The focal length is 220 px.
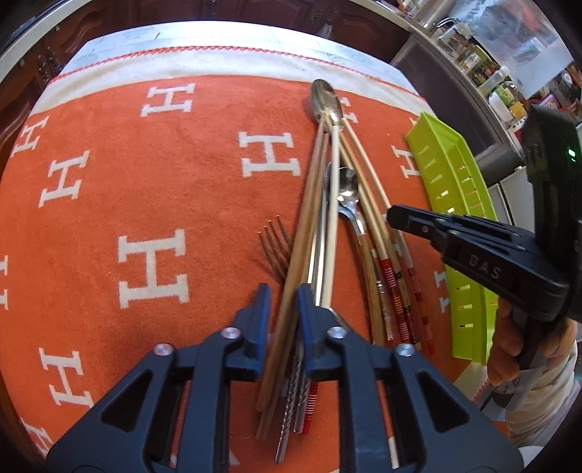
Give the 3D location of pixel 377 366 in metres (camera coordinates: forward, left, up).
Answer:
(0.063, -0.032, -0.048)

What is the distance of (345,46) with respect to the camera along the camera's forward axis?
0.34 m

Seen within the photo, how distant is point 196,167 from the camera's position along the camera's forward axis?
14.8 centimetres

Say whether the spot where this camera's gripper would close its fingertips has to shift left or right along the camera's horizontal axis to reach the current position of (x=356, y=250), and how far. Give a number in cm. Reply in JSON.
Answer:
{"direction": "right", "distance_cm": 5.5}

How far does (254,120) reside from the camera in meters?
0.18

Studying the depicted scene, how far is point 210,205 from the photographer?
143 mm

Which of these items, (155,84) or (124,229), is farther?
(155,84)

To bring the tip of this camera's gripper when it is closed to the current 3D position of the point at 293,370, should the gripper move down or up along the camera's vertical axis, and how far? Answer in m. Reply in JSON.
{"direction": "down", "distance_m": 0.051}

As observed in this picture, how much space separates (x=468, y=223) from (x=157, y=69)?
334mm

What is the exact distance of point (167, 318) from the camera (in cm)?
11.2

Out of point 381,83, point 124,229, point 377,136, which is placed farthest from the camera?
point 381,83

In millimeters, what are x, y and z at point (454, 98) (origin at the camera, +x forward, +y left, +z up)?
(507, -583, 450)

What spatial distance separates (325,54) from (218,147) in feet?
0.93

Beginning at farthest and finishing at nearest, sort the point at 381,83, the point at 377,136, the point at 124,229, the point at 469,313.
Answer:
the point at 381,83
the point at 377,136
the point at 469,313
the point at 124,229

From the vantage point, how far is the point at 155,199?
0.13m

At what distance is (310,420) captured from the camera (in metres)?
0.11

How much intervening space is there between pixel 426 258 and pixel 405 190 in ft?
0.25

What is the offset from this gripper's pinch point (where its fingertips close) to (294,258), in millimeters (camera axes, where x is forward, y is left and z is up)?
(11, -6, 16)

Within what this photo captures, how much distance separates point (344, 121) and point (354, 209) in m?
0.10

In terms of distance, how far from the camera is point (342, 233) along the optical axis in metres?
0.17

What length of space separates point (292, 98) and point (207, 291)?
0.20 metres

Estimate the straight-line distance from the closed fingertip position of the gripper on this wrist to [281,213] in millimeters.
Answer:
53

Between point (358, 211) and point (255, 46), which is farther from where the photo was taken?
point (255, 46)

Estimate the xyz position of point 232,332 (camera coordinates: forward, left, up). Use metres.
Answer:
(0.076, 0.020, -0.039)

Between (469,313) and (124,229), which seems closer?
(124,229)

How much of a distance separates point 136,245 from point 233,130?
0.380 feet

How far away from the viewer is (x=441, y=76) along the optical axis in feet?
1.70
